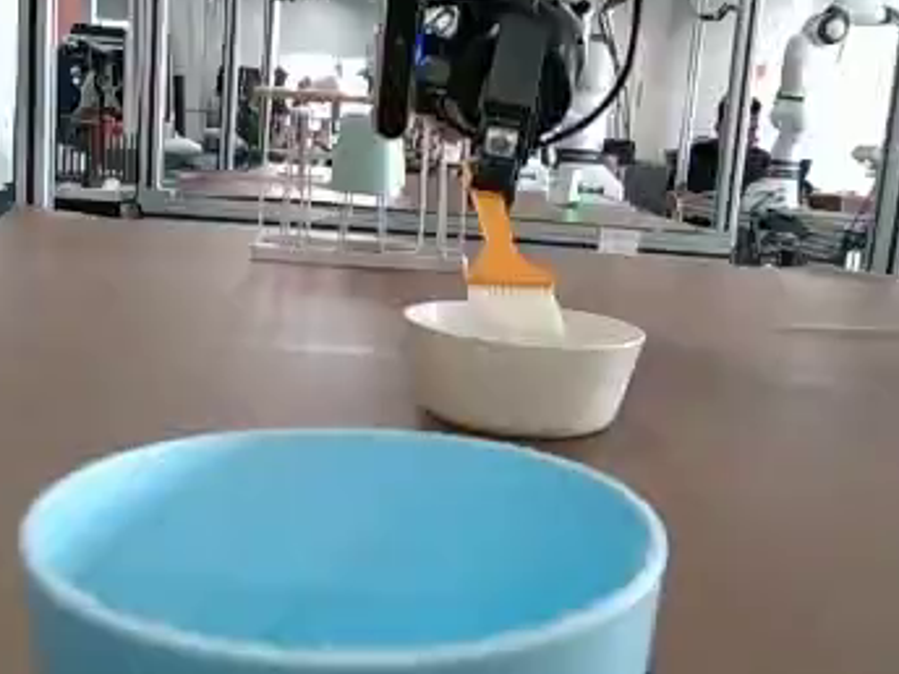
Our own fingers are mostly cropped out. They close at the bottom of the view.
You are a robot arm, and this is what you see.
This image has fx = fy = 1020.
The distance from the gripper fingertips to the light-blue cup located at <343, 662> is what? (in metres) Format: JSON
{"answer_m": 0.076}

